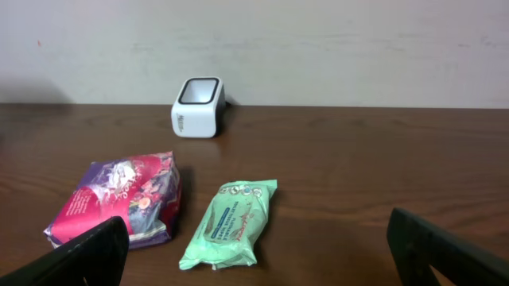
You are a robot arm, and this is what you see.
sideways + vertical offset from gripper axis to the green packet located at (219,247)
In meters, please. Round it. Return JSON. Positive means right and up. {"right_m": -0.03, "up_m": -0.13}
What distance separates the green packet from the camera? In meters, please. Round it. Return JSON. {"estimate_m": 0.25}
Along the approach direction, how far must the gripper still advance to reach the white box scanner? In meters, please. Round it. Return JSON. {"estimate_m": 0.40}
